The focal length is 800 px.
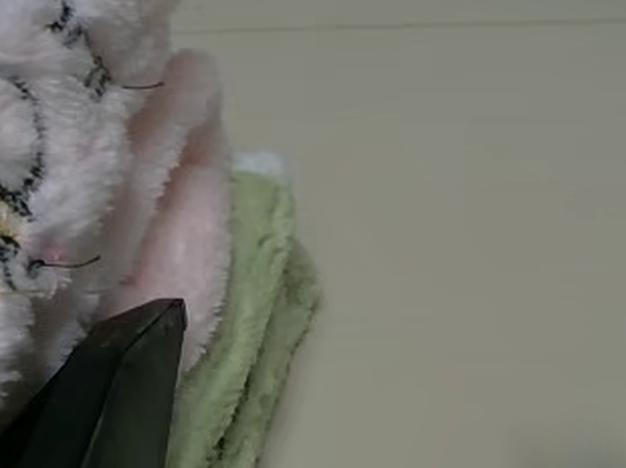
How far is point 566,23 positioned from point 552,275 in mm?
180

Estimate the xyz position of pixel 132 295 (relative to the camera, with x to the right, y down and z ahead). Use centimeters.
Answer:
(-3.1, 1.1, 13.7)

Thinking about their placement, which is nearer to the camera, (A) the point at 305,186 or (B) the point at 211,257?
(B) the point at 211,257

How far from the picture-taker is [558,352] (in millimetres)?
191

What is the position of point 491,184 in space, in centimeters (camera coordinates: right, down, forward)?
(5.6, -1.5, 25.0)

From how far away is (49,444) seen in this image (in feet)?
0.275

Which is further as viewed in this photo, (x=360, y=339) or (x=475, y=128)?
(x=475, y=128)

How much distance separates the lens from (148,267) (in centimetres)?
14.3

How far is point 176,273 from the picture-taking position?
0.473 feet

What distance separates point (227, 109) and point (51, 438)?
0.219m

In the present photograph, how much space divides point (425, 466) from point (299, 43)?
8.62 inches

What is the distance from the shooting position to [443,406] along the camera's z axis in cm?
17.9

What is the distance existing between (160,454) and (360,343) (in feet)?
0.295

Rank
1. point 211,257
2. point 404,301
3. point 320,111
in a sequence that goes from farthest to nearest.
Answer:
point 320,111
point 404,301
point 211,257

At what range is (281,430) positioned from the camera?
6.93 inches

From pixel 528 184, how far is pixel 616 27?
0.458 ft

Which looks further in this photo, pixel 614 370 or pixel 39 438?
pixel 614 370

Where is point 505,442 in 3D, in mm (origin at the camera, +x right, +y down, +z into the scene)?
(41, 45, 170)

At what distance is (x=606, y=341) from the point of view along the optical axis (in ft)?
0.634

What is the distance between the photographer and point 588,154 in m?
0.262

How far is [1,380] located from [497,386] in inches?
4.87

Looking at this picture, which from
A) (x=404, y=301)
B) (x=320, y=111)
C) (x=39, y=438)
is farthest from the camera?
(x=320, y=111)

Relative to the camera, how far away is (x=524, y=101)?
0.964 ft
